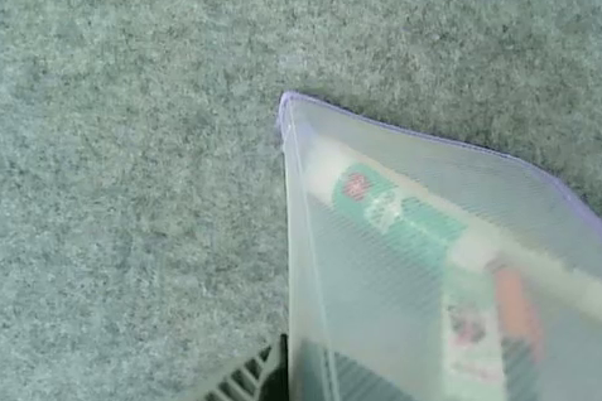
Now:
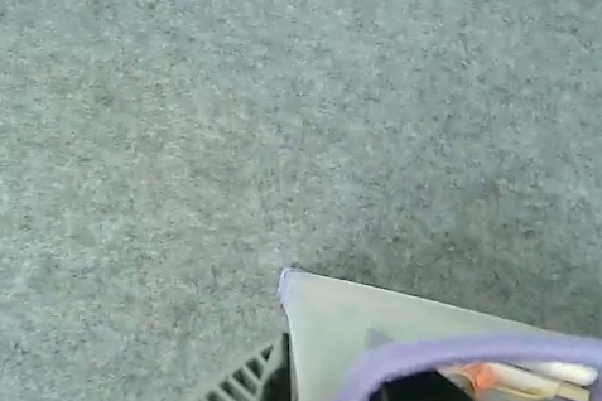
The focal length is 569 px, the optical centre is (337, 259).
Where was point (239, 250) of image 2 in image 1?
[255, 51]
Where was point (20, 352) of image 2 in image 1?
[18, 172]
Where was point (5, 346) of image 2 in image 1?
[0, 165]
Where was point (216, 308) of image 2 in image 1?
[232, 121]
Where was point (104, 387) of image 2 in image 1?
[113, 210]
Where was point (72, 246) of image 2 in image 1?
[59, 47]
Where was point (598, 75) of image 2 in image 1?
out of view
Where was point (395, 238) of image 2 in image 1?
[443, 35]
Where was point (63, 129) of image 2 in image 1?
out of view
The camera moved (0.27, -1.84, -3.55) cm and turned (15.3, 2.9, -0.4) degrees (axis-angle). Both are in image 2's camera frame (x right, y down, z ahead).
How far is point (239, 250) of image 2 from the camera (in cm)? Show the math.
Match in image 1: (255, 51)
Lens distortion: small
With the camera's turn undone = (255, 51) rotated by (-15.3, -2.9, 0.4) degrees = (232, 210)
Shift in y = 210 − 250 = -40 px
Pixels from centre = 210 − 259 = -49 px
Depth = (focal length × move down − pixels from centre × move ahead) / shift = (569 × (-1.84) − (-49) × (-3.55)) / (-40) = (-1046.96 − 173.95) / (-40) = -1220.91 / (-40) = 30.5 cm
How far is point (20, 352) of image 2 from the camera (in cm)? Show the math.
Match in image 1: (18, 172)
Lens distortion: small
With the camera's turn undone = (18, 172) rotated by (-15.3, -2.9, 0.4) degrees = (-19, 322)
Shift in x = -19 − 20 = -39 px
Pixels from centre = -19 − 337 = -356 px
Depth = (focal length × move right − pixels from centre × move ahead) / shift = (569 × 0.27 − (-356) × (-3.55)) / (-39) = (153.63 − 1263.8) / (-39) = -1110.17 / (-39) = 28.5 cm
